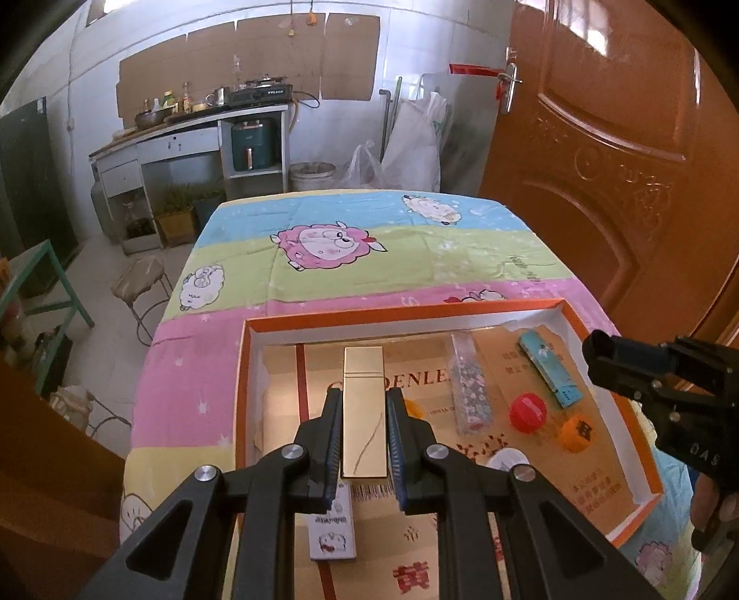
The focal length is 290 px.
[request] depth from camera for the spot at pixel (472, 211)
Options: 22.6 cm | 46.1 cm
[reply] 46.1 cm
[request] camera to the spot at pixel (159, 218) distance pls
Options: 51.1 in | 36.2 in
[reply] 51.1 in
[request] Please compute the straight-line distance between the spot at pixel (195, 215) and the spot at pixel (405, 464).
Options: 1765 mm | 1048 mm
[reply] 1765 mm
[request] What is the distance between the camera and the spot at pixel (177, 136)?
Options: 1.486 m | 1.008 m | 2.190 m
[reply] 1.008 m
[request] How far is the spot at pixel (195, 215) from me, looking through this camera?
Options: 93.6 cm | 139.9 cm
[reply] 139.9 cm
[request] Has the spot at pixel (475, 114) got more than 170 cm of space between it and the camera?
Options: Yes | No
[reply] No
